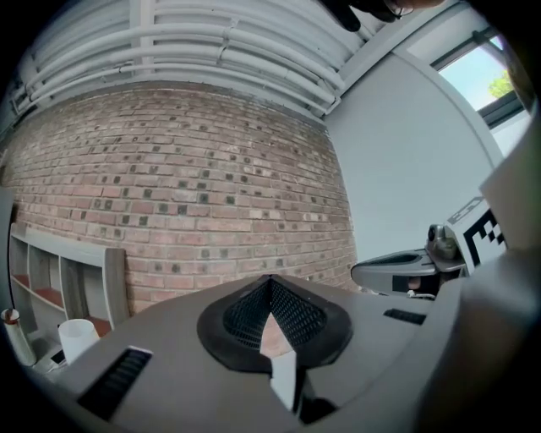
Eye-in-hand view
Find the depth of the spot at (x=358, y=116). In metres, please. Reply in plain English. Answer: The camera is 0.832 metres from the spot at (x=358, y=116).
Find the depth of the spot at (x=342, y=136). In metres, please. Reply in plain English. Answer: The camera is 1.006 metres from the spot at (x=342, y=136).
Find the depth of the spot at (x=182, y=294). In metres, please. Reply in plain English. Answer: The camera is 0.382 metres from the spot at (x=182, y=294).
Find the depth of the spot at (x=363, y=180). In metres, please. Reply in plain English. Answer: The camera is 0.845 metres from the spot at (x=363, y=180).
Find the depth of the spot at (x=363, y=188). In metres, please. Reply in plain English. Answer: The camera is 0.847 metres from the spot at (x=363, y=188).
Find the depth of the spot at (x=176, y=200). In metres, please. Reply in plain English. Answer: The camera is 0.456 metres from the spot at (x=176, y=200).
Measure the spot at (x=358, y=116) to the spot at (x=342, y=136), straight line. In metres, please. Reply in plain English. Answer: Straight line: 0.246 metres.
